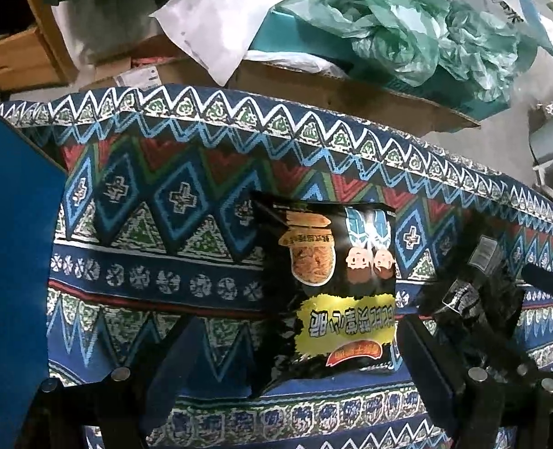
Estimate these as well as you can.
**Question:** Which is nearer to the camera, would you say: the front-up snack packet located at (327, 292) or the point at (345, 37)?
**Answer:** I'd say the front-up snack packet located at (327, 292).

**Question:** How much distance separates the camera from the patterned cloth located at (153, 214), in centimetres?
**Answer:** Approximately 13.0 cm.

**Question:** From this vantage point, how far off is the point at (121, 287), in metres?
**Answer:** Around 0.119 m.

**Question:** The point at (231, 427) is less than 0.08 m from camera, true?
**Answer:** No.

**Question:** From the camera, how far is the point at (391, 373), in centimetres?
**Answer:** I'd say 16.1 cm.

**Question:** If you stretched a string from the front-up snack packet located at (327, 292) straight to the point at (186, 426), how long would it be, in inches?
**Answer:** approx 4.2 in

